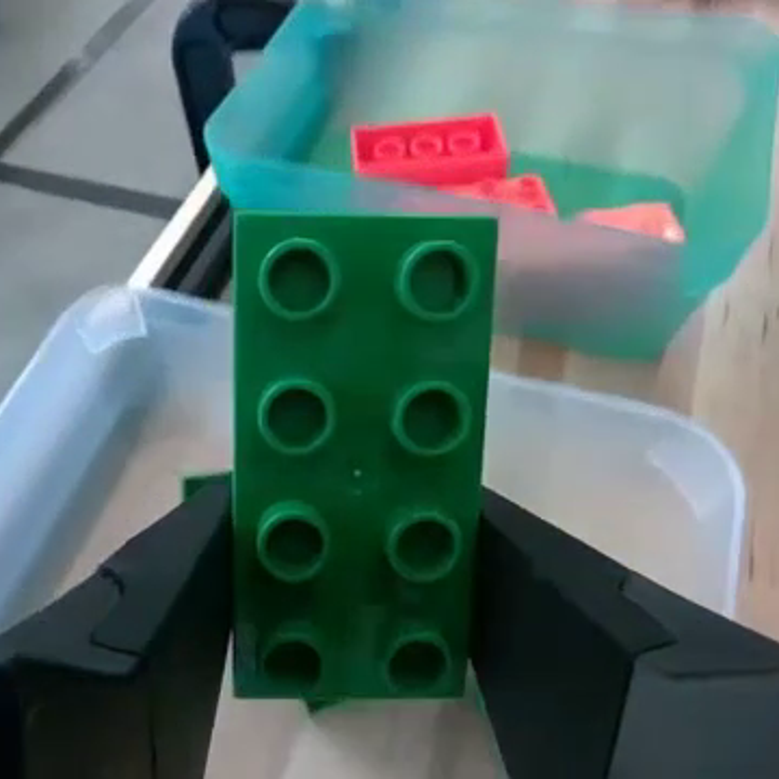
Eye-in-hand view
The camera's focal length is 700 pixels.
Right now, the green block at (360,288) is 4.1 centimeters from the gripper tips.
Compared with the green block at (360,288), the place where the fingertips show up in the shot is lower.
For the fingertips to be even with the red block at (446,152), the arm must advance 22.4 centimeters.
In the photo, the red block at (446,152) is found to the right of the gripper.
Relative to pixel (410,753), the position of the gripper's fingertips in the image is higher.
